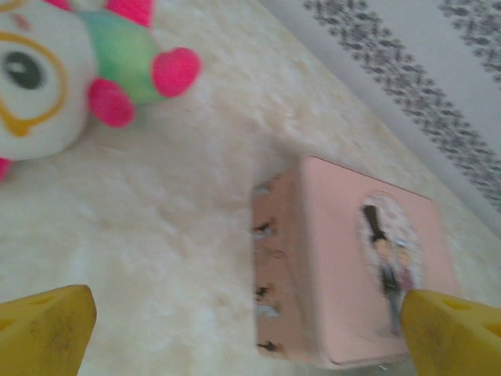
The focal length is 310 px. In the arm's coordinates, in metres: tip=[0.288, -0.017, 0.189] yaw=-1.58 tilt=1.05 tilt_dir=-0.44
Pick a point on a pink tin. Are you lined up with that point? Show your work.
Pink tin: at (352, 282)
Spot straight below the gripper: (104, 322)
Gap right in the picture ≈ 0.174 m
Gap up in the picture ≈ 0.034 m
Picture right, in the arm's axes = (cos(yaw), sin(yaw)) = (cos(-1.58), sin(-1.58)) = (-0.009, -1.000)
Picture up, in the arm's axes = (-sin(yaw), cos(yaw)) = (1.000, -0.009)
Move = gap right × picture right + gap up × picture up = 0.174 × (-0.009, -1.000) + 0.034 × (1.000, -0.009) = (0.032, -0.174) m
New position = tip + move = (0.288, -0.017) + (0.032, -0.174) = (0.320, -0.191) m
Length of the move = √(0.032² + (-0.174)²) = 0.177 m
Lined up (within 0.02 m)? 0.177 ≥ 0.02, so no
